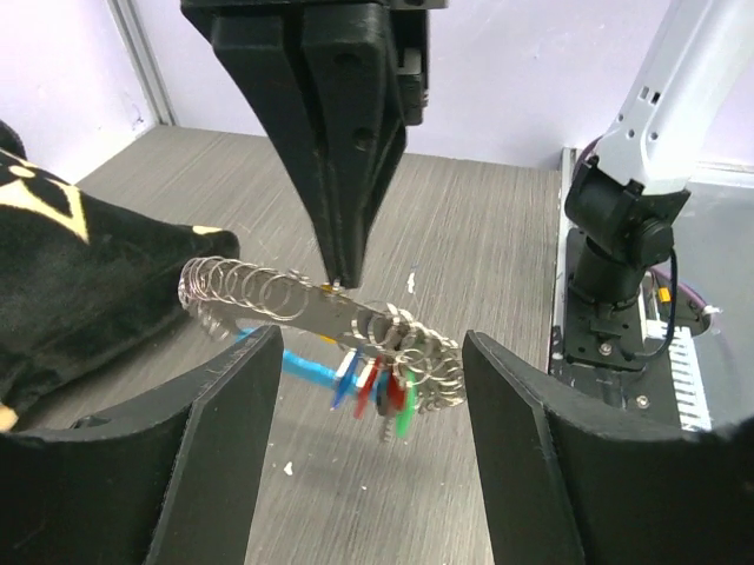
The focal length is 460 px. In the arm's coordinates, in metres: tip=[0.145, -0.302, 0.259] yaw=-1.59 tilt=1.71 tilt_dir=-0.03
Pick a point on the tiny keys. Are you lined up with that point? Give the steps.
Tiny keys: pixel (377, 386)
Where the gripper would land if lowered straight down: below the picture
Error right in the picture ≈ -0.004 m
Error up in the picture ≈ 0.041 m
Picture right, in the arm's axes = (cos(yaw), sin(yaw)) = (cos(-1.59), sin(-1.59)) = (-0.019, -1.000)
Picture up, in the arm's axes = (-sin(yaw), cos(yaw)) = (1.000, -0.019)
Move = error right * picture right + error up * picture up = -0.004 * (-0.019, -1.000) + 0.041 * (1.000, -0.019) = (0.041, 0.003) m
Target = tip + move = (0.145, -0.302) + (0.041, 0.003) = (0.186, -0.299) m
Length of the move = sqrt(0.041^2 + 0.003^2) = 0.041 m
Lined up (within 0.02 m)? 0.041 >= 0.02, so no
